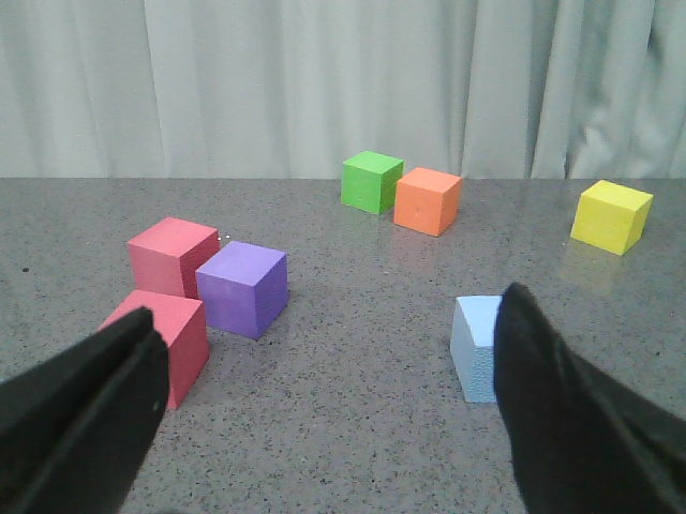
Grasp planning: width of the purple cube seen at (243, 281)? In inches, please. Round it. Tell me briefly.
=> Roughly 4 in.
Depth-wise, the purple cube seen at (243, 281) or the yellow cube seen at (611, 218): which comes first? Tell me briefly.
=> The purple cube.
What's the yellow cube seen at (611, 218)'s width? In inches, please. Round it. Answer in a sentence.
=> I'd estimate 3 in.
